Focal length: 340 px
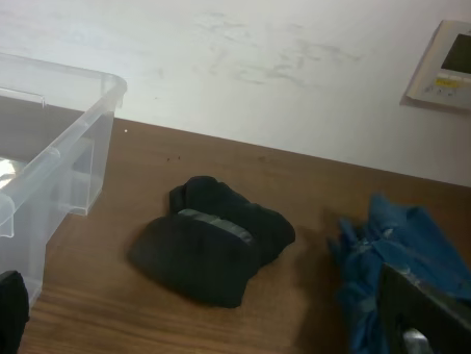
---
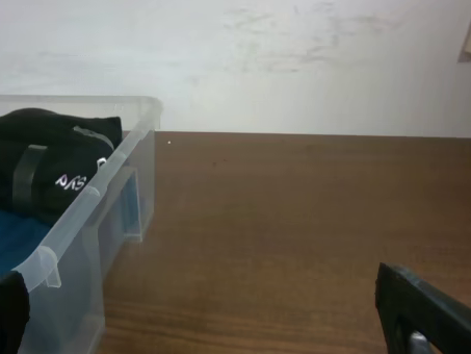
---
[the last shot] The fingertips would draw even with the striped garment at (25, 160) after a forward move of 0.139m.
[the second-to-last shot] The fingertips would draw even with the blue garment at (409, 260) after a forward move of 0.167m.
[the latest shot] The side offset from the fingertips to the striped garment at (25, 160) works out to 0.112m to the left.
